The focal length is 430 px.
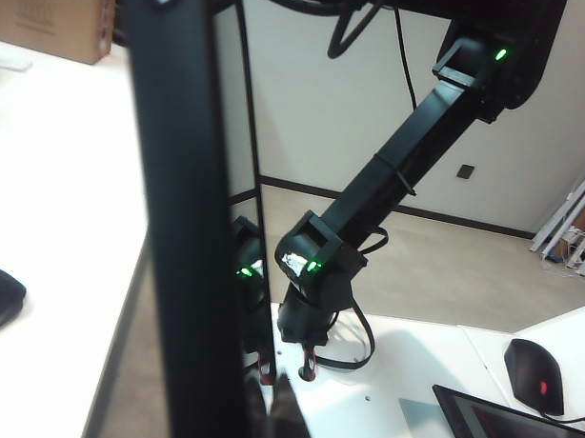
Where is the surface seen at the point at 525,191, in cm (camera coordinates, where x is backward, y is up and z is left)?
(-261.7, 16.4, -140.8)

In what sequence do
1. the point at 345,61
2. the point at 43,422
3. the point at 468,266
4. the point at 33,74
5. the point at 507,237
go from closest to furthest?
1. the point at 43,422
2. the point at 33,74
3. the point at 345,61
4. the point at 468,266
5. the point at 507,237

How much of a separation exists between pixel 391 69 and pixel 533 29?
73.68 inches

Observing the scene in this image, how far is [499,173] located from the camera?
252.2cm

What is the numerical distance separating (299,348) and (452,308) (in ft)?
5.243

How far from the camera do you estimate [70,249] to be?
0.508 m

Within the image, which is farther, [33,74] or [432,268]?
[432,268]

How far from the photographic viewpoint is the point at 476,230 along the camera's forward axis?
273.8cm

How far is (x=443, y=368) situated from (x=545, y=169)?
7.969 feet

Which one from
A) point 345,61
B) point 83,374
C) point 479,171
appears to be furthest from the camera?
point 479,171

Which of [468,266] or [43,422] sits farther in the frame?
[468,266]

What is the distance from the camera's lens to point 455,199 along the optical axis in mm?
2605

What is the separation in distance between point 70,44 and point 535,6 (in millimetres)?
1032

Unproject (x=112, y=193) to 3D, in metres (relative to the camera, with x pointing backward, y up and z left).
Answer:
(-0.632, 0.037, 0.261)

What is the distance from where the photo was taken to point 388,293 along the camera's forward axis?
185.3 cm

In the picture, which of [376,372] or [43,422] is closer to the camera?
[43,422]

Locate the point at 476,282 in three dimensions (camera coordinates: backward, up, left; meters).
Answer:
(-2.172, -0.318, -0.924)

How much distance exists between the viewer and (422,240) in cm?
239.8

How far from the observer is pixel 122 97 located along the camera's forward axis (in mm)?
956

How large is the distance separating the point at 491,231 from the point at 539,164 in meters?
0.507

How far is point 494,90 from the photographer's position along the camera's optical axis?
0.395 metres

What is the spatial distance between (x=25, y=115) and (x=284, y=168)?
1699mm

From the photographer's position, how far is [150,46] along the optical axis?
75mm
